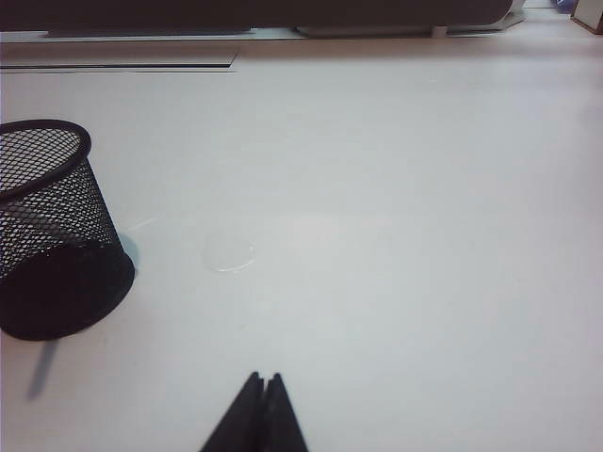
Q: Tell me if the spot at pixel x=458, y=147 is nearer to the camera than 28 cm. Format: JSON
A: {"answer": false}
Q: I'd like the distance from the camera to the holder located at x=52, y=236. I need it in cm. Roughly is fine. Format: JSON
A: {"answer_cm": 23}
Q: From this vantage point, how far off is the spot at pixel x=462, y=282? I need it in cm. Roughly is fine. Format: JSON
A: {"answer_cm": 28}
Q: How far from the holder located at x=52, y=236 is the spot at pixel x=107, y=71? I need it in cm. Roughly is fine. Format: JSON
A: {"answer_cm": 48}
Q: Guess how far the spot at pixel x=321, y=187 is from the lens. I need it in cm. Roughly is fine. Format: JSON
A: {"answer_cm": 37}
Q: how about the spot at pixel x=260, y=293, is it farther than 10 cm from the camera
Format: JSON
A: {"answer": true}
